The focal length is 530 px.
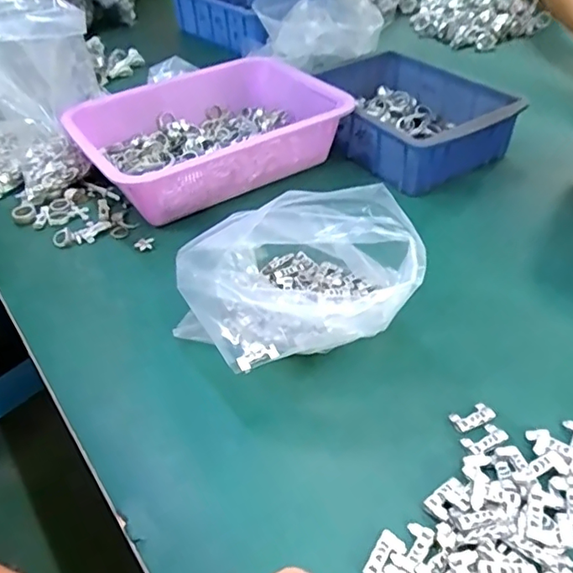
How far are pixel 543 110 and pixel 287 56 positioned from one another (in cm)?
36.4

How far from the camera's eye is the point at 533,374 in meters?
0.425

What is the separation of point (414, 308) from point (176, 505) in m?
0.261

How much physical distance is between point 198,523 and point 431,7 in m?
1.061

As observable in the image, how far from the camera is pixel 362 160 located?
2.209 ft

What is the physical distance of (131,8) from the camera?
117.3 cm

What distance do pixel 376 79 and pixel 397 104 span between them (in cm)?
7.1

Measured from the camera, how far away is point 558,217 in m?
0.573

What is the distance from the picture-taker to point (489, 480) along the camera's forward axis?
35.2 centimetres

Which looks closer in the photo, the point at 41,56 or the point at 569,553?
the point at 569,553

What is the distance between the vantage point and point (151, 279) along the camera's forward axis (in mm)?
516

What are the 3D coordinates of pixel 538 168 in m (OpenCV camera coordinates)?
(0.299, -0.141, 0.649)

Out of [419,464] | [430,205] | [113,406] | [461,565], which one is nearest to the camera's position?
[461,565]

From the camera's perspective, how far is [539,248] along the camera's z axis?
0.537 metres

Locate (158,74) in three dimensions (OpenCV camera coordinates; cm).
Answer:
(-17.6, -29.3, 72.8)

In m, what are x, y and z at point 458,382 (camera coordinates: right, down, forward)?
(0.134, 0.075, 0.422)

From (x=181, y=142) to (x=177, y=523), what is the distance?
47.3 centimetres

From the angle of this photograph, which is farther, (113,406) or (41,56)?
(41,56)

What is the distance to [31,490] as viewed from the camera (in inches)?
47.38

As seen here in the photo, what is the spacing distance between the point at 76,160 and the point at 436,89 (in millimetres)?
484

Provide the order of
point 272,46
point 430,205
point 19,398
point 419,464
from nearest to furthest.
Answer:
1. point 419,464
2. point 430,205
3. point 272,46
4. point 19,398

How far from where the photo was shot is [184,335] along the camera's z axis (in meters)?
0.459

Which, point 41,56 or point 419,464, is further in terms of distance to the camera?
point 41,56
